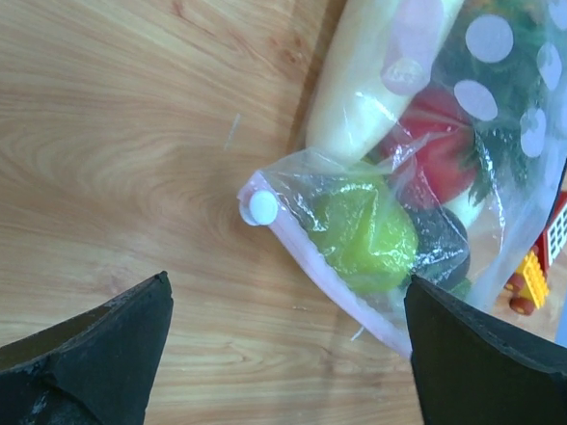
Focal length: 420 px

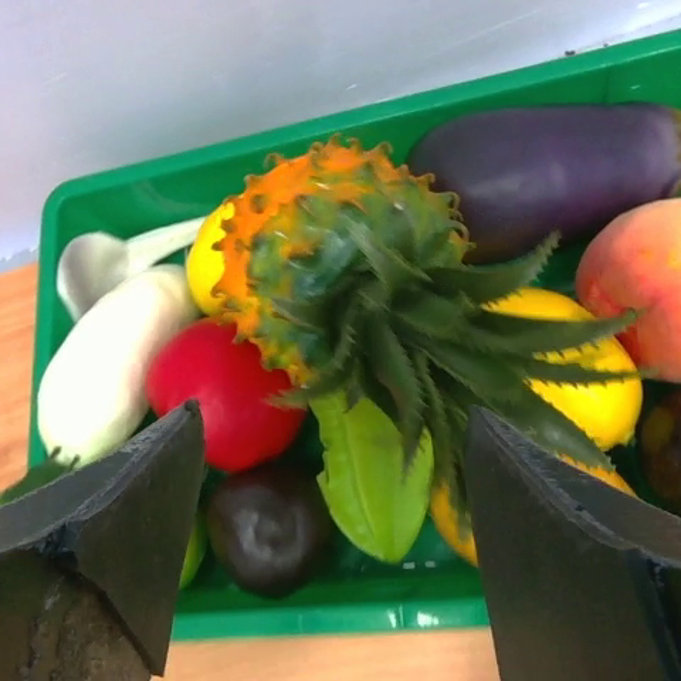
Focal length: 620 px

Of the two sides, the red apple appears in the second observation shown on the left.
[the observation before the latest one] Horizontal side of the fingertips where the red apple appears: right
